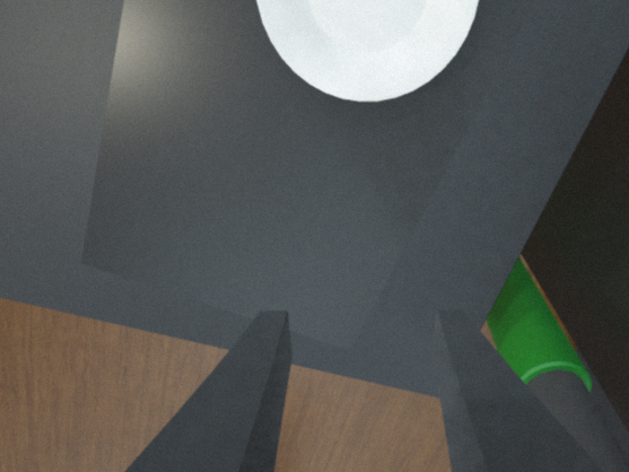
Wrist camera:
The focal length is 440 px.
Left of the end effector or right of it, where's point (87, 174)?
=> Left, as far as I can tell.
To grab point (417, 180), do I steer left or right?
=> Right for point (417, 180).
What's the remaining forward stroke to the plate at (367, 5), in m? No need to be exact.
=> Close to 0.30 meters.
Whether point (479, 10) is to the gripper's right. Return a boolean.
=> true
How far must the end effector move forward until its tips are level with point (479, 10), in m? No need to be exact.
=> About 0.30 meters along the axis.
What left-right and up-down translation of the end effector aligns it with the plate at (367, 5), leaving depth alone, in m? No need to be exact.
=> 0.01 meters right and 0.07 meters up to line up with the plate at (367, 5).
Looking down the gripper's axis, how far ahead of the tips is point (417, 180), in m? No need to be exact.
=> 0.30 meters in the pointing direction.
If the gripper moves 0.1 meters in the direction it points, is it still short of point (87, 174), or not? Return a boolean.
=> true
